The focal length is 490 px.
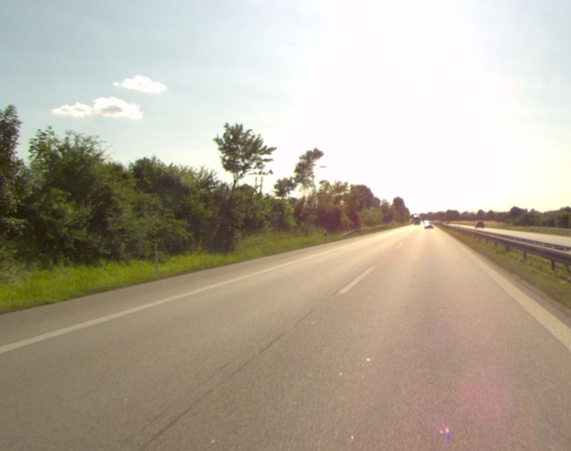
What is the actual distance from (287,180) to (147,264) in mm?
42042

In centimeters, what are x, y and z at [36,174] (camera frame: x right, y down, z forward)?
(-776, -170, 1946)

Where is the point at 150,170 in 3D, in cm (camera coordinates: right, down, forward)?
(-746, -334, 3345)

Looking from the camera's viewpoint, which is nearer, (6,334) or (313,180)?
(6,334)

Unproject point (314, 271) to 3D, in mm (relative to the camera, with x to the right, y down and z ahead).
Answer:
(1161, 1573, 17098)

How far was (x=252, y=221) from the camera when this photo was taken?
37.5m

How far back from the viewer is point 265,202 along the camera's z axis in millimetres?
42036

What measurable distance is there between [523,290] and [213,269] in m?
12.9

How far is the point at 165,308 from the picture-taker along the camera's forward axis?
11.3 meters

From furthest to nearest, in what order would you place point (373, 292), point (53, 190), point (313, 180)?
point (313, 180), point (53, 190), point (373, 292)

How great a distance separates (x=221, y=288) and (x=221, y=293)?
1025mm

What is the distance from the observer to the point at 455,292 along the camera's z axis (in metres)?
10.4

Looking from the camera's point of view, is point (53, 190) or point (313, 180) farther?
point (313, 180)

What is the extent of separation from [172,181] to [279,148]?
1037 cm

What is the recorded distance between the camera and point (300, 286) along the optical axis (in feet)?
43.2

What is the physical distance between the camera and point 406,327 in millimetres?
7403

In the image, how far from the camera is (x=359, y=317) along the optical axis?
849 cm

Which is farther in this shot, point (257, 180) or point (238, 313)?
point (257, 180)

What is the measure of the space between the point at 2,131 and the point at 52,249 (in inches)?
154

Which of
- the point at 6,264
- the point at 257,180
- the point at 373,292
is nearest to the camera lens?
the point at 373,292

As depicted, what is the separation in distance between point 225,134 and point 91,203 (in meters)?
16.2

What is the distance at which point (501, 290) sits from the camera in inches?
409

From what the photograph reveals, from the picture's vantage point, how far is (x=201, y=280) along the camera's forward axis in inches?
650
